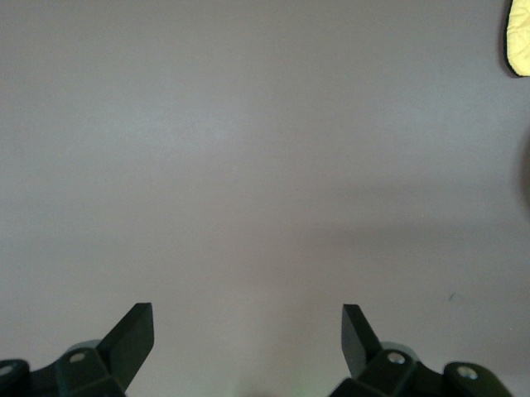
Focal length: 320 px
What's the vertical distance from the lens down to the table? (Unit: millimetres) It's 610 millimetres up.
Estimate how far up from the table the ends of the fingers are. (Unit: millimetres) I'd estimate 458 millimetres.
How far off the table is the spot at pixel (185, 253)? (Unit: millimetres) Its height is 0 millimetres.
